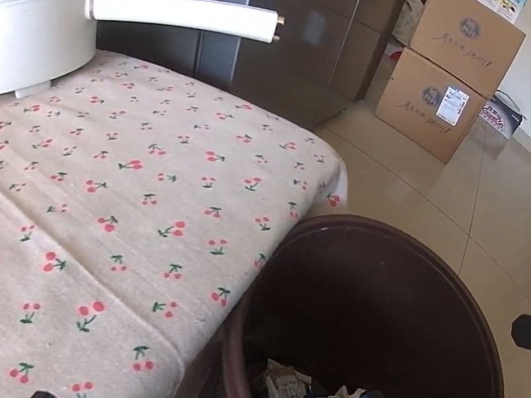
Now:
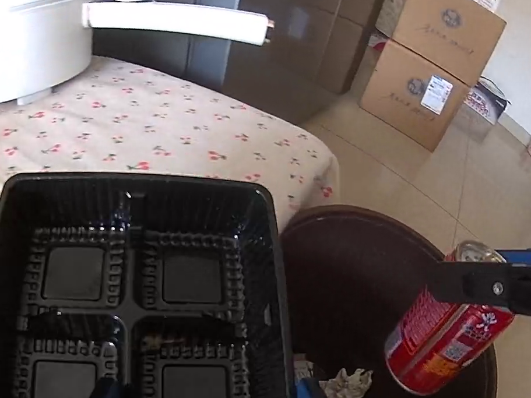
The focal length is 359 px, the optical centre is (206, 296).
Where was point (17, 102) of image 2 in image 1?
[14, 95]
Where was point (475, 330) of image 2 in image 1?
moved
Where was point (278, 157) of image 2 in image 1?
[282, 161]
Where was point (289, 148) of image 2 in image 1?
[295, 151]
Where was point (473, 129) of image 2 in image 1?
[488, 143]
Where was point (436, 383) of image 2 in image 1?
moved
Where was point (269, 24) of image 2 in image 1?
[279, 20]
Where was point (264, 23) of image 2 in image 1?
[274, 19]
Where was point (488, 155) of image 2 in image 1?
[502, 170]
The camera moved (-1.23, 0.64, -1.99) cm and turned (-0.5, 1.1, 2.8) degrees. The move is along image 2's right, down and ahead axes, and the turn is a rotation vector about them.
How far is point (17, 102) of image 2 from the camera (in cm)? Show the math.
Same point in image 1: (14, 95)
Lens distortion: too large to triangulate
Depth by eye ≈ 32.3 cm
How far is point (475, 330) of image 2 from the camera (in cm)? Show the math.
Same point in image 1: it moved, so can't triangulate
Depth by eye ≈ 13.3 cm
